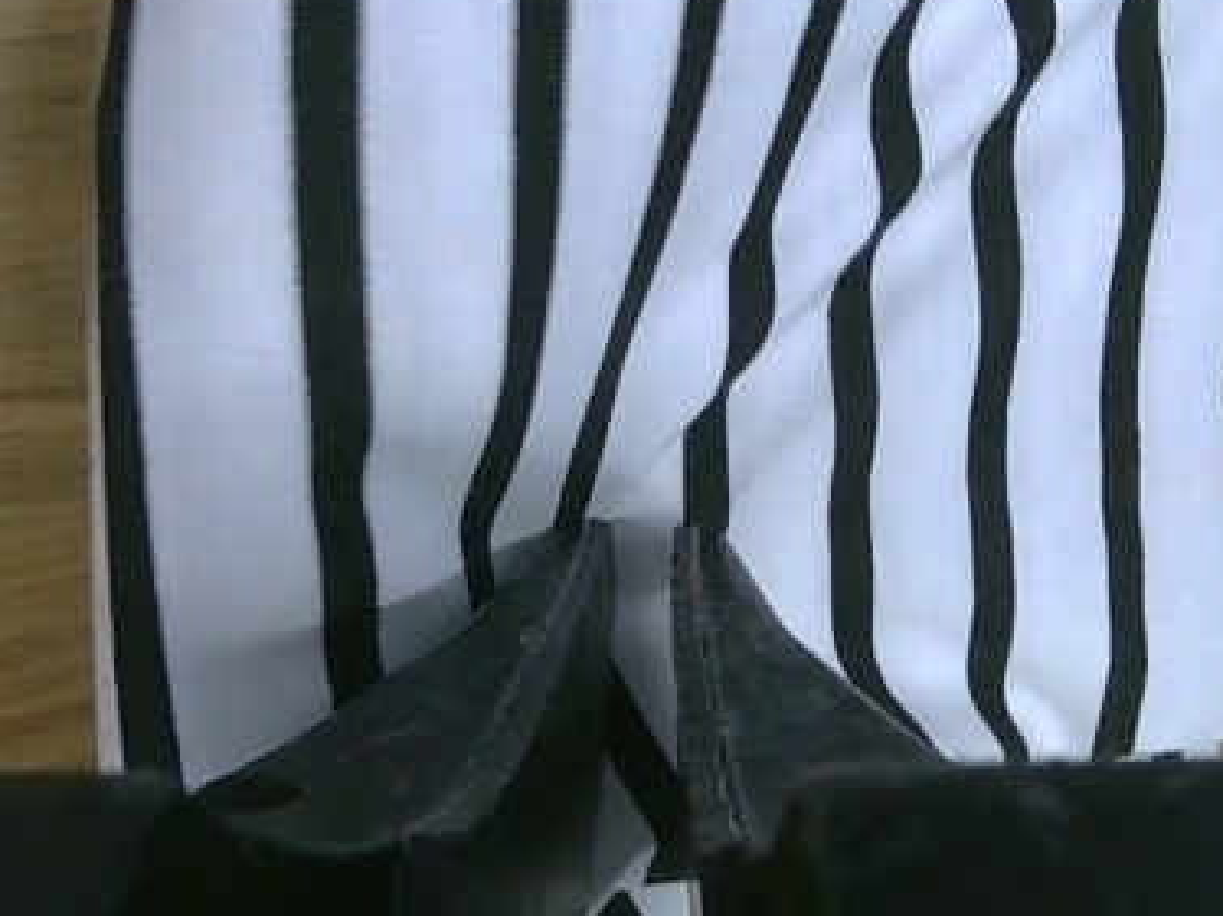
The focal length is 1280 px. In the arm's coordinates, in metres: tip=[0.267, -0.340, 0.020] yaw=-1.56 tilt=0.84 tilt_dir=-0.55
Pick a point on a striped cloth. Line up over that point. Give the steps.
Striped cloth: pixel (789, 83)
Going straight down, the gripper lands at: (630, 550)
Gap right in the image ≈ 0.021 m
Gap up in the image ≈ 0.053 m
Image right, in the arm's axes = (cos(yaw), sin(yaw)) = (cos(-1.56), sin(-1.56)) = (0.011, -1.000)
Image up, in the arm's axes = (-sin(yaw), cos(yaw)) = (1.000, 0.011)
Move = gap right × image right + gap up × image up = 0.021 × (0.011, -1.000) + 0.053 × (1.000, 0.011) = (0.053, -0.020) m
Goal = tip + move = (0.267, -0.340) + (0.053, -0.020) = (0.320, -0.360) m
Distance to move = √(0.053² + (-0.020)²) = 0.057 m
Lined up to begin with (within 0.02 m)? 0.057 ≥ 0.02, so no
